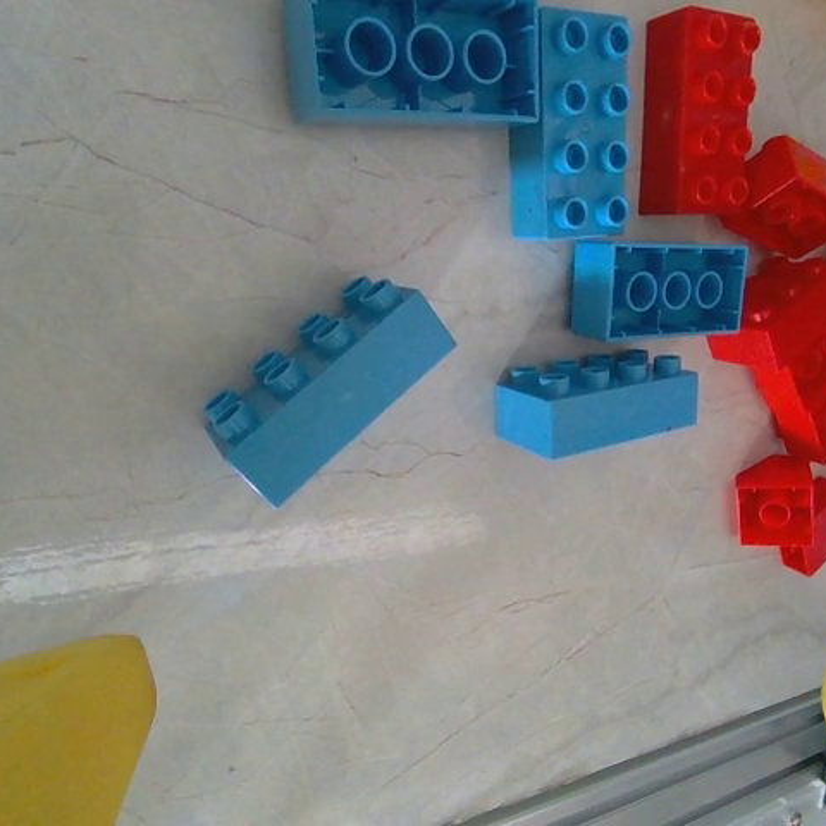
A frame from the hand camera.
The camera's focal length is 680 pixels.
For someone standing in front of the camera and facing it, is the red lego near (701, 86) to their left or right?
left

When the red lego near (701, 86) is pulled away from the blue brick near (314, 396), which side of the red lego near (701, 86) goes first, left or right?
right

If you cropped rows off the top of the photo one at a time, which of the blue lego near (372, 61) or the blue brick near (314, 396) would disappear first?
the blue lego

